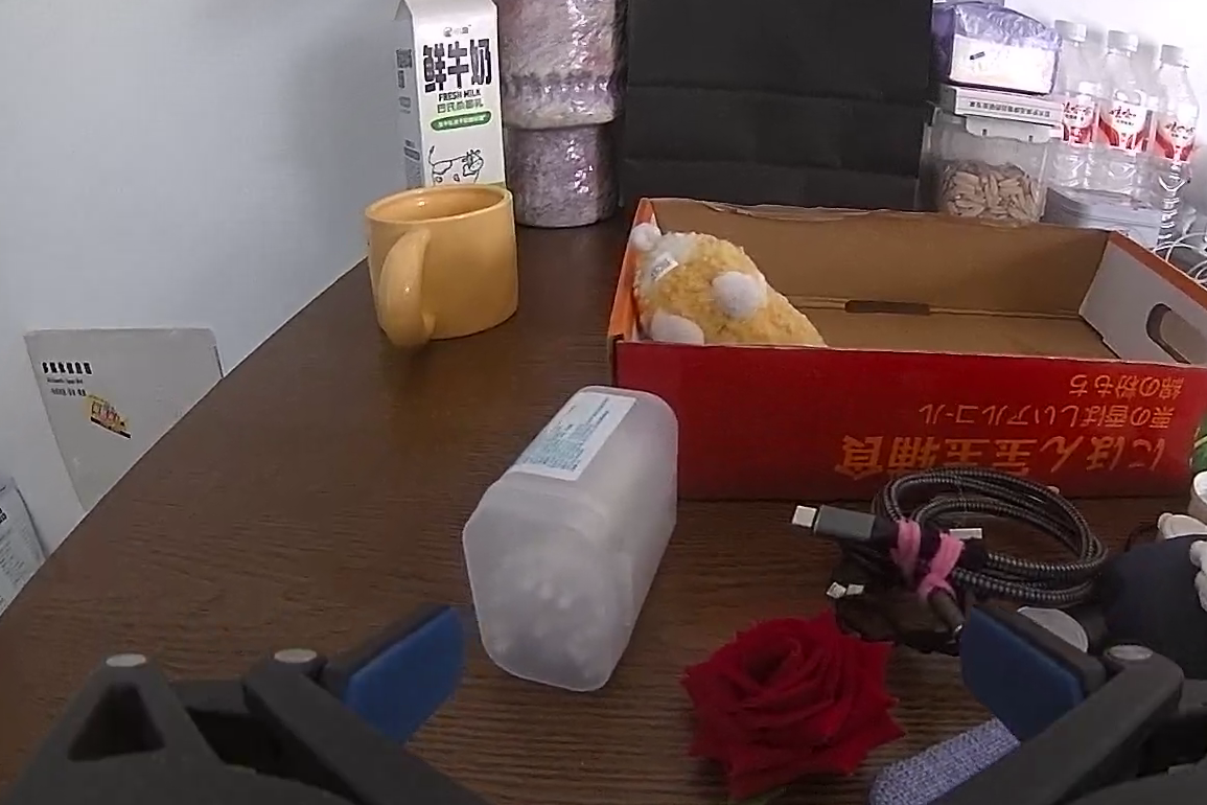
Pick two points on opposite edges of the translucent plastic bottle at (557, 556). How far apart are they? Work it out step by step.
Actual size ≈ 9.9 cm
Edges: (511, 674), (623, 391)
Size in the image = √((623 - 511)² + (674 - 391)²) = 304 px
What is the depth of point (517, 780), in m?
0.199
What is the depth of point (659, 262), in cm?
31.5
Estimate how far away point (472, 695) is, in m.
0.226
